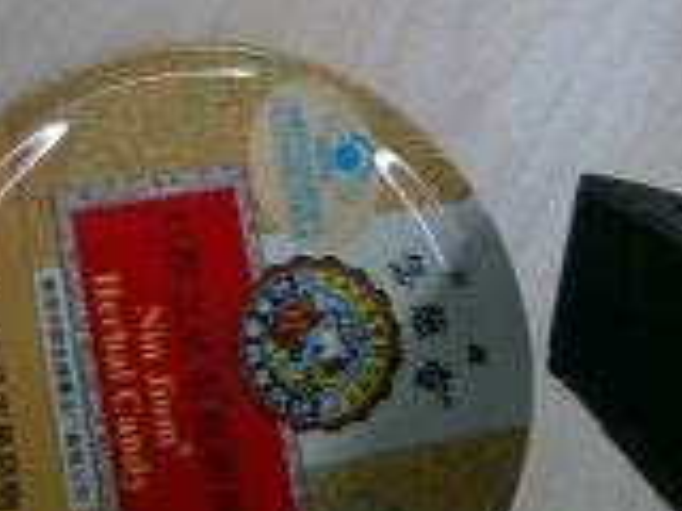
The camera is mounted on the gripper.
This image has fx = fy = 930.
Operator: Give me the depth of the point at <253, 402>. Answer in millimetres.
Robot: 100 mm
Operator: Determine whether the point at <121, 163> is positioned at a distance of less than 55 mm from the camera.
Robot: No
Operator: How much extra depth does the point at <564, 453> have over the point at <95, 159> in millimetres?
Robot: 40 mm
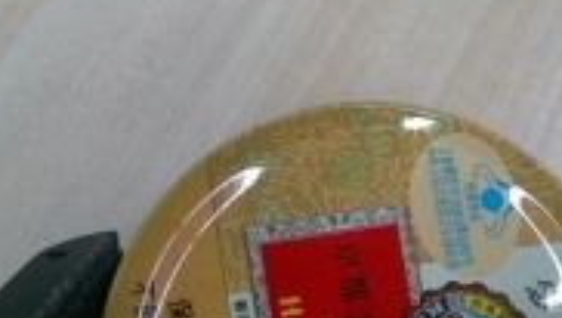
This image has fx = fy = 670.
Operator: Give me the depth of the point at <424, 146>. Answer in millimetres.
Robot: 80 mm
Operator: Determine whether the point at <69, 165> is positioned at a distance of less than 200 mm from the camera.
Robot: Yes
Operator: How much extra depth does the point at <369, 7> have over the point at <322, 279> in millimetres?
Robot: 73 mm
